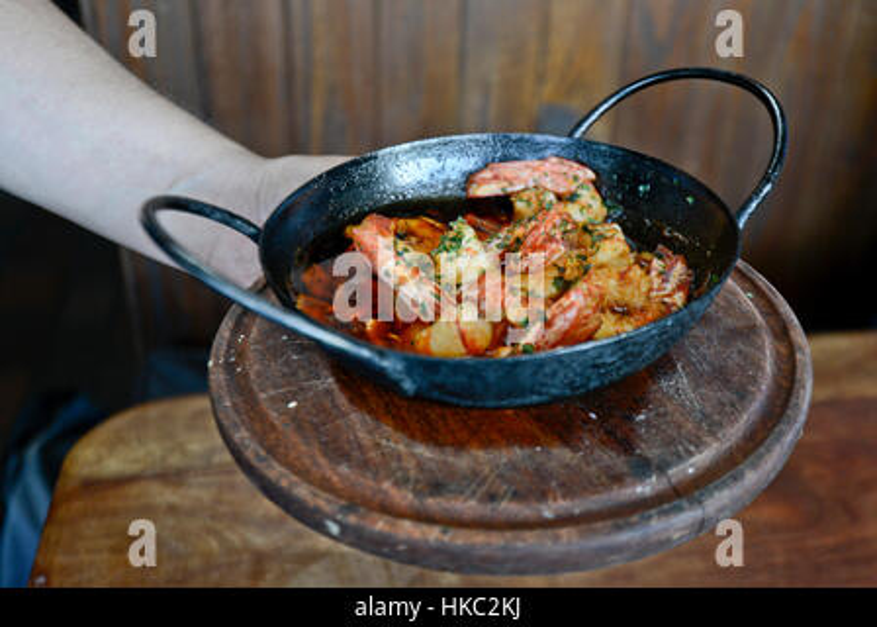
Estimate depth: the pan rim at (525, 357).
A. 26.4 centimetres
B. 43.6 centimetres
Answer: B. 43.6 centimetres
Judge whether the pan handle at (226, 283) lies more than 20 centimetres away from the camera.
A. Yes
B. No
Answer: A. Yes
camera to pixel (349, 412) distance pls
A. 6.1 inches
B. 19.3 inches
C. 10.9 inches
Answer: B. 19.3 inches
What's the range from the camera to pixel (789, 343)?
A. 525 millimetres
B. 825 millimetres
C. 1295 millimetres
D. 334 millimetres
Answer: A. 525 millimetres
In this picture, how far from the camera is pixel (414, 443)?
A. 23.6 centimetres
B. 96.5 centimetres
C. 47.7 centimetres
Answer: C. 47.7 centimetres
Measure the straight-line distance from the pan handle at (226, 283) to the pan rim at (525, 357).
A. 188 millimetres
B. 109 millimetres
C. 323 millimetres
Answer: B. 109 millimetres
